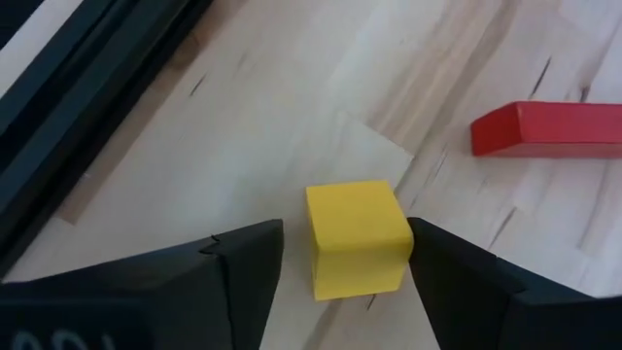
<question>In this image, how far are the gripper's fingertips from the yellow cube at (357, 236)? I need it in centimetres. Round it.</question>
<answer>Roughly 2 cm.</answer>
